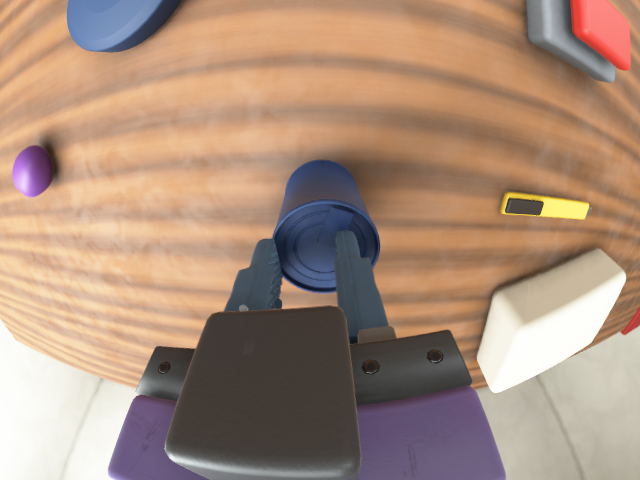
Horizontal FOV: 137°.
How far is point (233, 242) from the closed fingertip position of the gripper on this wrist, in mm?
133

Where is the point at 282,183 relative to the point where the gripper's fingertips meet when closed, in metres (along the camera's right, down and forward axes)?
(-0.026, -0.059, 0.075)

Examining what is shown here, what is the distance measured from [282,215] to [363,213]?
47mm

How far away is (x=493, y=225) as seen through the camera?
0.849 ft

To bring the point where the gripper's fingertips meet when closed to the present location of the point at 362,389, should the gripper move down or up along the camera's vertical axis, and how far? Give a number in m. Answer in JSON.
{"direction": "down", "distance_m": 0.028}

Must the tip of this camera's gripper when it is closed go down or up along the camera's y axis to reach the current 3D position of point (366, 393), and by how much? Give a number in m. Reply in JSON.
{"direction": "down", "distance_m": 0.028}

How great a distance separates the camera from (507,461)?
54.24 inches

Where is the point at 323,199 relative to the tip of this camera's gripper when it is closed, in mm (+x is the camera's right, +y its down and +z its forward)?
(9, -31, -15)

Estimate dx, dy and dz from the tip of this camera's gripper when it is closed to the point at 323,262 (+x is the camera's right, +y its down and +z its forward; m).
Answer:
(0.009, 0.005, 0.008)

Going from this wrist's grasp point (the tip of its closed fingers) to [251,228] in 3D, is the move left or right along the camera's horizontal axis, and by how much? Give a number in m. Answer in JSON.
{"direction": "left", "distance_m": 0.060}

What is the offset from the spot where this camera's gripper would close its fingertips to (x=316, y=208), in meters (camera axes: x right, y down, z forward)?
(0.005, -0.026, -0.010)

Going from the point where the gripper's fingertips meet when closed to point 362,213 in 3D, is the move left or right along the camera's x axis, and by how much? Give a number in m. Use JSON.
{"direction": "right", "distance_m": 0.031}

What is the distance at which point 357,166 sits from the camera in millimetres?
226

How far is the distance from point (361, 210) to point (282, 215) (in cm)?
4.6

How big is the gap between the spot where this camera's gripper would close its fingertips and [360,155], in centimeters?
11.2

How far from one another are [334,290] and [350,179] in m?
0.087

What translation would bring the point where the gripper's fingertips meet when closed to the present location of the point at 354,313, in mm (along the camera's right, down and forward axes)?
(20, 18, -63)

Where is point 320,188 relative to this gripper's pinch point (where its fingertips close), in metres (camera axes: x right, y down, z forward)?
(0.008, -0.040, 0.003)

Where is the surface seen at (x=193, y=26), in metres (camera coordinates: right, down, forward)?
(-0.106, -0.178, 0.155)

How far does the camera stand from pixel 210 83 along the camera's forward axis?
0.603 feet
